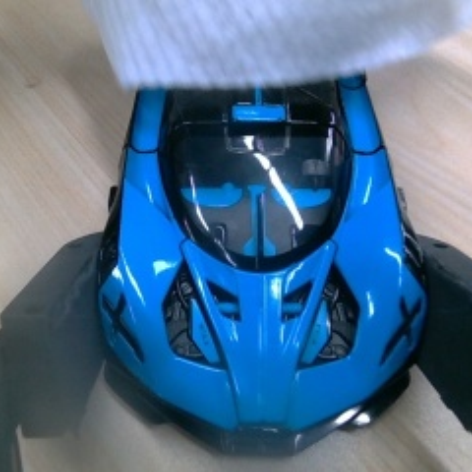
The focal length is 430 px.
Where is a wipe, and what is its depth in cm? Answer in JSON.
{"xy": [179, 44], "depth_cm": 11.2}
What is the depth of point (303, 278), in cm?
7.6
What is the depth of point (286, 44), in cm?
11.2
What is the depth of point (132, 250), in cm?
7.8
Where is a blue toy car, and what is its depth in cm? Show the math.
Pixel: (260, 280)
Endpoints: (99, 279), (420, 256)
Size in the image = √((420 − 99)² + (279 − 256)²) = 322 px
Actual size ≈ 5.8 cm
Distance = focal length × actual size ÷ size in the image = 430 × 5.8 ÷ 322 = 7.7 cm
